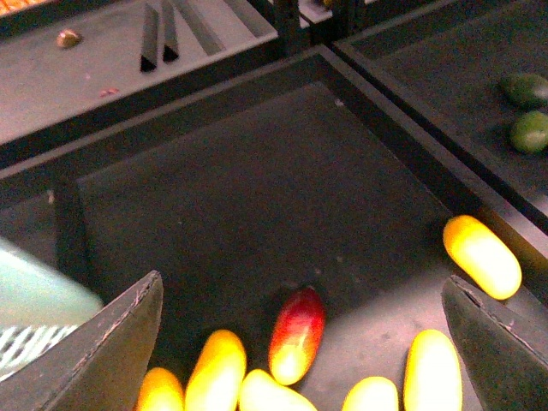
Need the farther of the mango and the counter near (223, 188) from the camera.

The counter is deeper.

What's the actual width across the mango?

0.060 m, roughly.

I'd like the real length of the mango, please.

Approximately 0.123 m.

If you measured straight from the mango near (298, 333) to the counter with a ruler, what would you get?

approx 0.324 m

